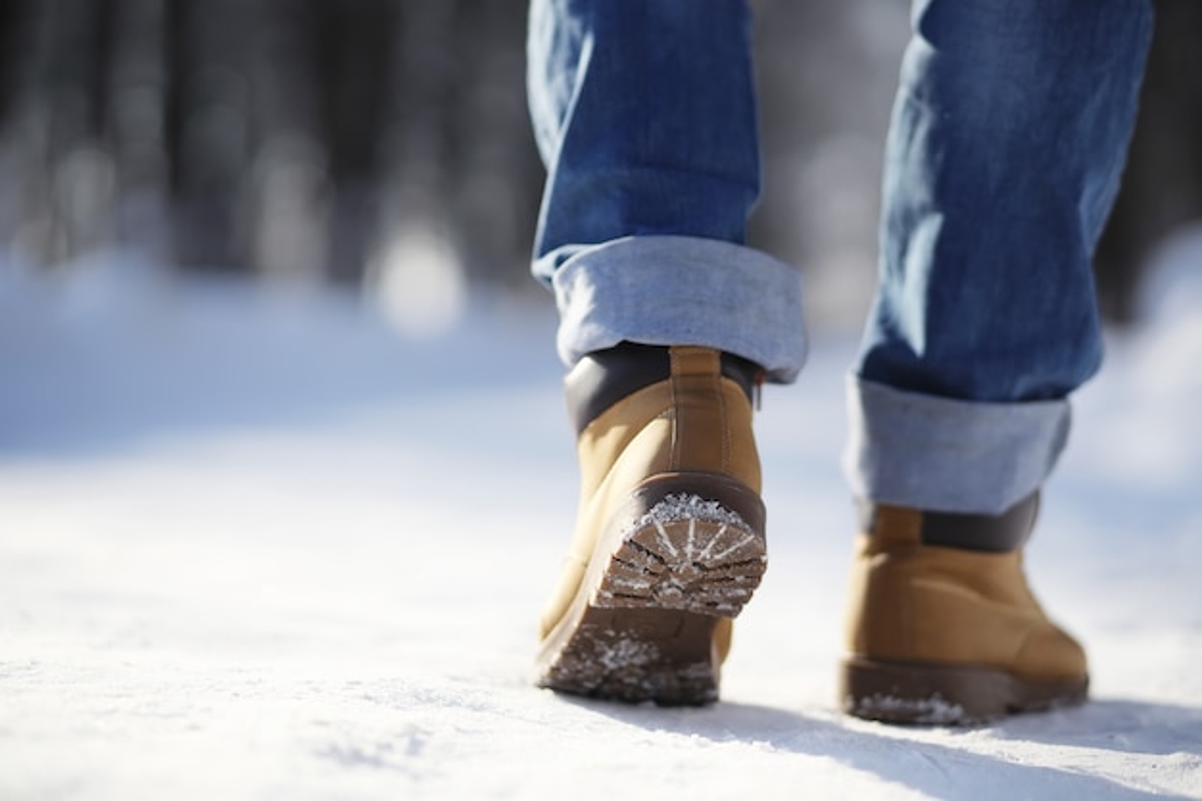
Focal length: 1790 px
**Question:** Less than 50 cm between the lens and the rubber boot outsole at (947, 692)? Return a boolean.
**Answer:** False

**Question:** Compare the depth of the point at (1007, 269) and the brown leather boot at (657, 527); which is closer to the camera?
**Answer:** The brown leather boot at (657, 527).

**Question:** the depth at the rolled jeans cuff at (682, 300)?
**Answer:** 87.2 cm.

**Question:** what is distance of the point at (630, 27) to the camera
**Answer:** 89.4 cm.

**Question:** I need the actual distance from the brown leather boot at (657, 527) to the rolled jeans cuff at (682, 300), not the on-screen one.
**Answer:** 12.3 cm.

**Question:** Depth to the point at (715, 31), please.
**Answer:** 91.0 cm.

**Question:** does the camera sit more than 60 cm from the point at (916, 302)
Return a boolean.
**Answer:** True

